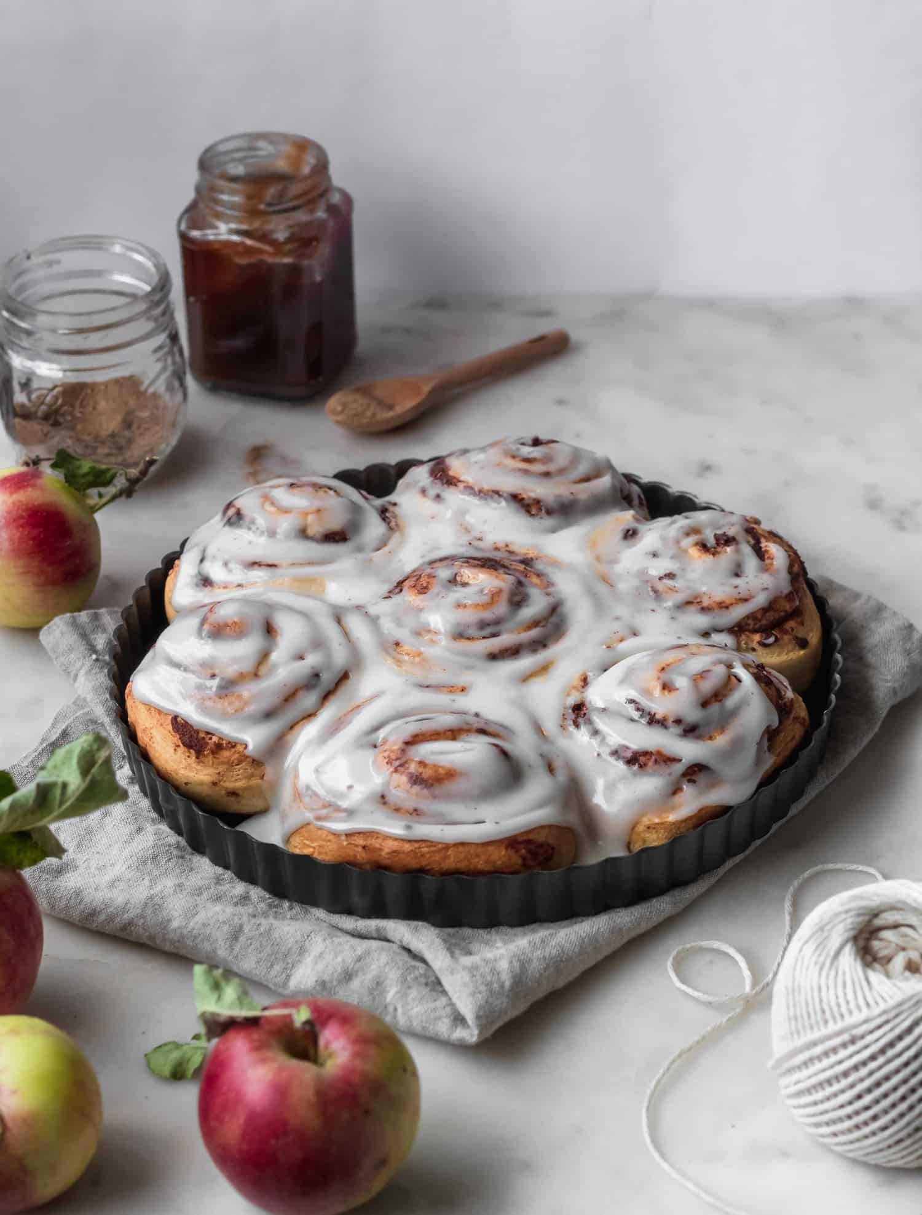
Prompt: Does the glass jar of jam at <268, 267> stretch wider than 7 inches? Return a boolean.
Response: false

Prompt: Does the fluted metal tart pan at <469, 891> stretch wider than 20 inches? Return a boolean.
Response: false

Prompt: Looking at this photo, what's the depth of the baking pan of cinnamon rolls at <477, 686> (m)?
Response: 0.849 meters

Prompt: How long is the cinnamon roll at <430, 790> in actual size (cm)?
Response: 9.3 centimeters

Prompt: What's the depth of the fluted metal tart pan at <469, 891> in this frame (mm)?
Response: 805 millimeters

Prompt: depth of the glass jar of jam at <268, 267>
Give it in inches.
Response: 41.8 inches

